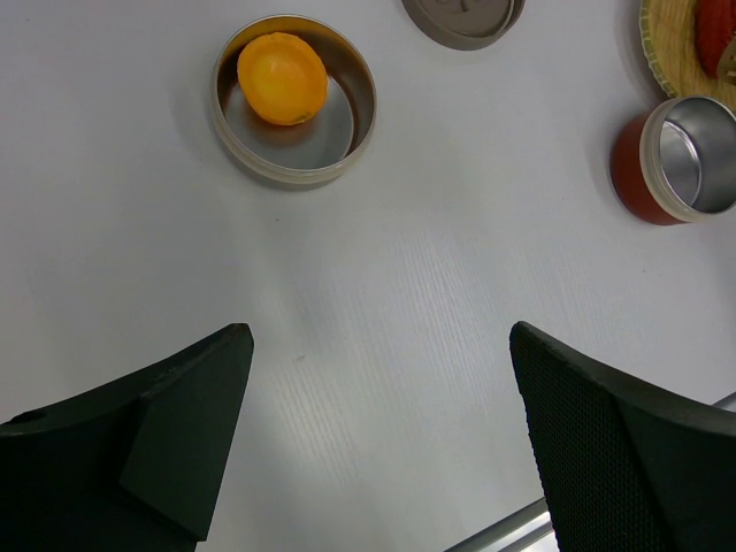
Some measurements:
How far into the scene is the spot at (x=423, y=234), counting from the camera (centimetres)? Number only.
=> 38
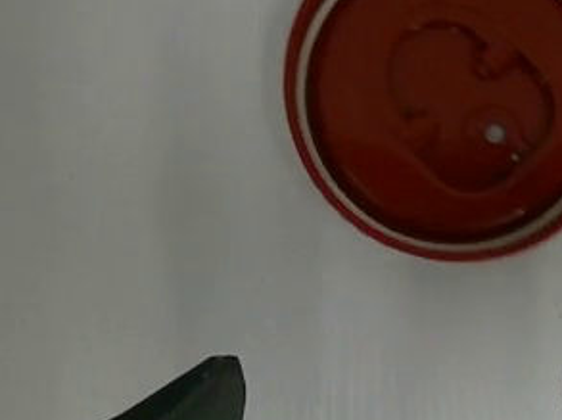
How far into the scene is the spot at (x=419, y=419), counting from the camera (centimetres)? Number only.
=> 24
